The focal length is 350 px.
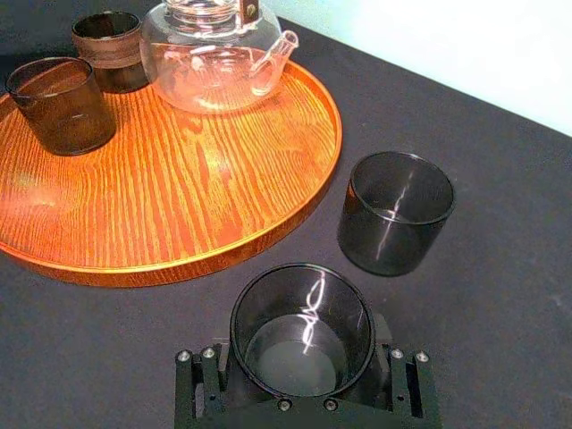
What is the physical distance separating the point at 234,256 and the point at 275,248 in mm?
33

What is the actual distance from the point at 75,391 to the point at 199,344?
0.068 meters

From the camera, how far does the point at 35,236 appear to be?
25.2 centimetres

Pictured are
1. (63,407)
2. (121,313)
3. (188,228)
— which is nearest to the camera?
(63,407)

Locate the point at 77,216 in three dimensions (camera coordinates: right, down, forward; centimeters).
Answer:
(-16.0, -0.2, 26.5)

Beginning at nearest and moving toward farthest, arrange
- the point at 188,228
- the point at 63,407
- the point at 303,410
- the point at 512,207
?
1. the point at 303,410
2. the point at 63,407
3. the point at 188,228
4. the point at 512,207

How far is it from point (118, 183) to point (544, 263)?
0.332 metres

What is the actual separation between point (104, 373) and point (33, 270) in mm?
88

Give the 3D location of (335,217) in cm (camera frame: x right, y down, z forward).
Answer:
(3.7, -0.2, 27.4)

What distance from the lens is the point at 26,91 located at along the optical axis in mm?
301

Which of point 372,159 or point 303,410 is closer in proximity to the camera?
point 303,410

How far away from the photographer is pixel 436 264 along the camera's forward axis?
0.246m

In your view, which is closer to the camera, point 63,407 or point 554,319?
point 63,407

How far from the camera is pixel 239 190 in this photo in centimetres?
28.6

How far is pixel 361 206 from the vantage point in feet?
0.687

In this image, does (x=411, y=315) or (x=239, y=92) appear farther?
(x=239, y=92)

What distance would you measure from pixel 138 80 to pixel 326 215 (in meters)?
0.260

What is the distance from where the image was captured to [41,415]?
0.182 m

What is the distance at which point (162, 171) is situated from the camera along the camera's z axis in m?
0.301

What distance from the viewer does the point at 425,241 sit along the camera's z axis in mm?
215

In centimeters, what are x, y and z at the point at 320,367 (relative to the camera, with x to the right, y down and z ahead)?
(1.7, 7.9, 18.6)

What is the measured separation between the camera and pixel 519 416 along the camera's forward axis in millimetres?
185

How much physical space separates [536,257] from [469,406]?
12.7 cm
